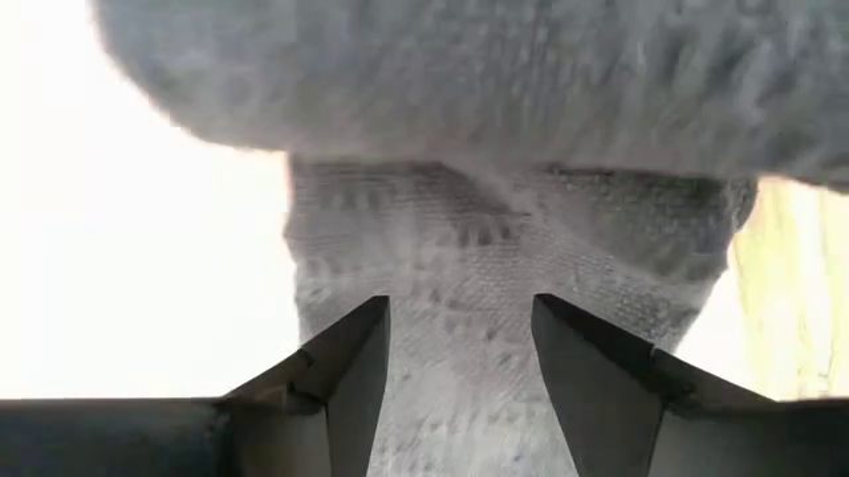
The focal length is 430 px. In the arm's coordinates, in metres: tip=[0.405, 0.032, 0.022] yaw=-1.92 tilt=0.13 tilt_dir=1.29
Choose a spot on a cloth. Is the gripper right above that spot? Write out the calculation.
Cloth: pixel (535, 139)
Where the gripper would land: (473, 263)
Offset right in the picture: about 0.018 m
Offset up in the picture: about 0.039 m
Picture right, in the arm's axes = (cos(yaw), sin(yaw)) = (cos(-1.92), sin(-1.92)) = (-0.342, -0.940)
Picture up, in the arm's axes = (-sin(yaw), cos(yaw)) = (0.940, -0.342)
Move = offset right * picture right + offset up * picture up = 0.018 * (-0.342, -0.940) + 0.039 * (0.940, -0.342) = (0.031, -0.030) m
New position = tip + move = (0.405, 0.032) + (0.031, -0.030) = (0.436, 0.002) m
Distance to move = sqrt(0.031^2 + (-0.030)^2) = 0.043 m
Lined up (within 0.02 m)? 0.043 >= 0.02, so no
